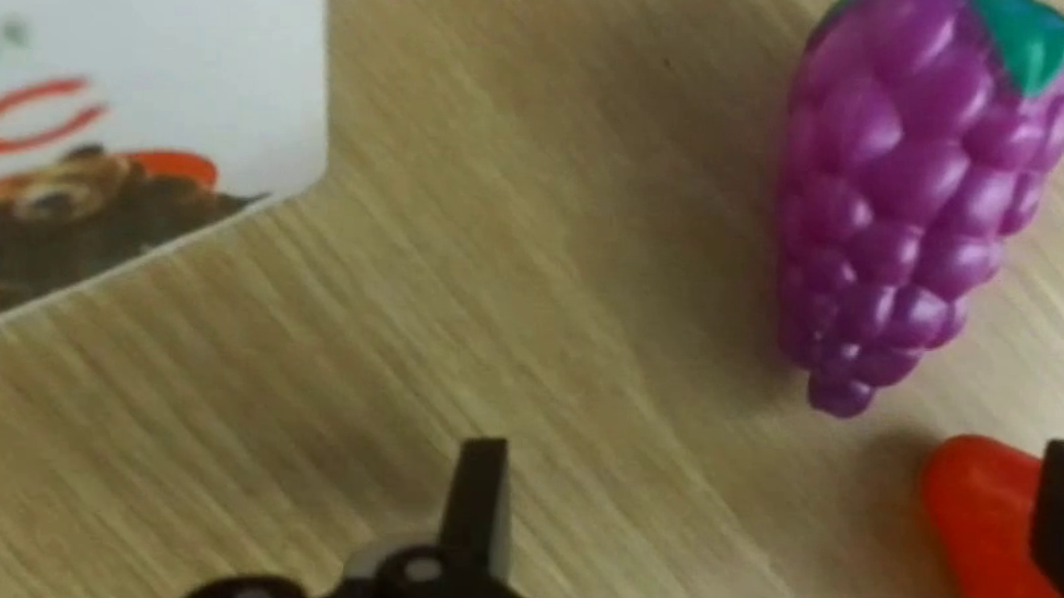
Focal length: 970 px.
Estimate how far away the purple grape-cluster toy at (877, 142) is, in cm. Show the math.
True span ≈ 4.5 cm
Endpoints: (791, 87), (1016, 232)
Apparent span = √((1016 − 791)² + (232 − 87)²) = 268 px
Depth = focal length × true span / apparent span = 970 × 4.5 / 268 = 16.3 cm
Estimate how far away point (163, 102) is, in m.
0.10
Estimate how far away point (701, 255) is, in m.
0.18
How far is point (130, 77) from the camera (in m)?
0.09
